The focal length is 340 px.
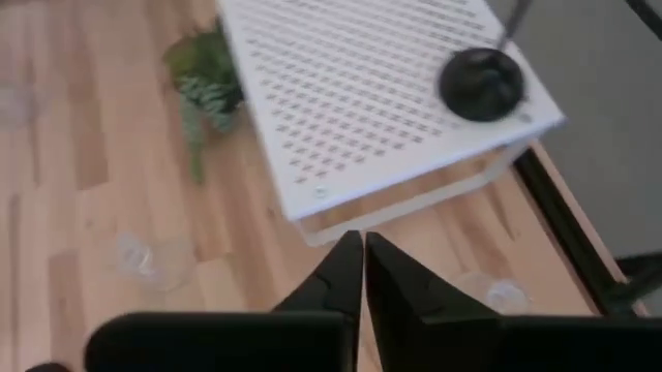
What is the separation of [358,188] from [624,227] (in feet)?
4.24

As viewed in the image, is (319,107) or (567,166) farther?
(567,166)

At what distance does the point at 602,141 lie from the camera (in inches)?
47.87

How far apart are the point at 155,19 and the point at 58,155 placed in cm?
24.8

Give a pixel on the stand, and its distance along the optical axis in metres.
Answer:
[362, 98], 0.279 metres

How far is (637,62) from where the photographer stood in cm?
130.6

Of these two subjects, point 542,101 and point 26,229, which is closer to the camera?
point 542,101

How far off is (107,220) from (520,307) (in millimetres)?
495

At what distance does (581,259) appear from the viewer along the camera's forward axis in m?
0.36

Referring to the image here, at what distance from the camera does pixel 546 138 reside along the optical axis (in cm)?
123.2

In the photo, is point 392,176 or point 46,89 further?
point 46,89

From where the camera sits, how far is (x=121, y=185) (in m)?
0.43

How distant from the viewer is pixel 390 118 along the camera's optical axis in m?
0.27

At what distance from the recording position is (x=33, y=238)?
415 millimetres

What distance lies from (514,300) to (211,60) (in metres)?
0.42

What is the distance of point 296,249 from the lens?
15.47 inches

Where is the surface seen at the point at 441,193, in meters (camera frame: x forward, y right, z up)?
(0.406, 0.132, -0.006)

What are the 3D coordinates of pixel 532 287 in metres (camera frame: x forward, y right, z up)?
(0.367, 0.220, -0.109)
